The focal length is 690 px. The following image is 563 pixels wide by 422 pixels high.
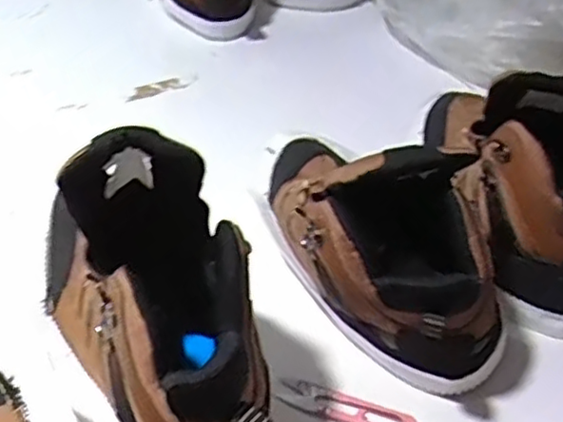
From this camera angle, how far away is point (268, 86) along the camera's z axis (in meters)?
0.995

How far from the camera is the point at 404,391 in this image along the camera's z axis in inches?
19.38

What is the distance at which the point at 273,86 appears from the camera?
0.991 m

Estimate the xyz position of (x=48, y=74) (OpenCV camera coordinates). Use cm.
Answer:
(-27.4, -16.1, 82.2)

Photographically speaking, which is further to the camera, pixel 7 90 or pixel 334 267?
pixel 7 90

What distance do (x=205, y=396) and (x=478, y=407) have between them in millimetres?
230

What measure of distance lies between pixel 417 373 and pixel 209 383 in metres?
0.198

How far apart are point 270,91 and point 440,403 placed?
2.003 feet

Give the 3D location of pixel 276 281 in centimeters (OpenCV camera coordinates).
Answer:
(-0.4, 5.8, 55.9)

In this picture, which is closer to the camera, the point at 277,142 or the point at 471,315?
the point at 471,315

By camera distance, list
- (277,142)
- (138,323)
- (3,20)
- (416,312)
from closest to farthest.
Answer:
(138,323) < (416,312) < (277,142) < (3,20)

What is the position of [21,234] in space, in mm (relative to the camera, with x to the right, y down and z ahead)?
(-245, 22, 659)

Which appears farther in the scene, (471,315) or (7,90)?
(7,90)

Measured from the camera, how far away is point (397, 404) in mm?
482

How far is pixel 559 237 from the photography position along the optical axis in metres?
0.498

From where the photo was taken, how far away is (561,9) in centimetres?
66.4

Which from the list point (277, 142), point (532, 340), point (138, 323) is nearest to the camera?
point (138, 323)

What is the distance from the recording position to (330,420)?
0.476 meters

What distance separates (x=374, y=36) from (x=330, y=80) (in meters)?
0.091

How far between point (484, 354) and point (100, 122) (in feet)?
1.595

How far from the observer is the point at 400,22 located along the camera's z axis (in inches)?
34.27

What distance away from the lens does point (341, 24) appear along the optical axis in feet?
2.991

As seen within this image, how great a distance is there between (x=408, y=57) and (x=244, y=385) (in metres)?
0.591
